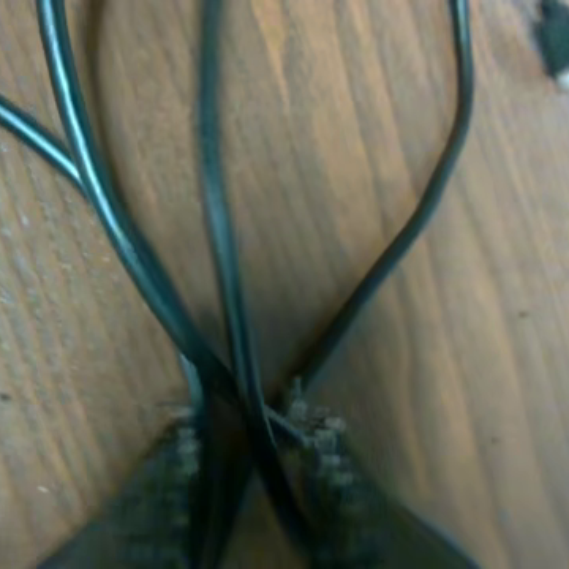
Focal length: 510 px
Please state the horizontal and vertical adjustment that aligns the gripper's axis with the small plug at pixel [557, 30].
Right 0.117m and up 0.078m.
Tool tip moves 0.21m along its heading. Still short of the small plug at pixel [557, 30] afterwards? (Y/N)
N.
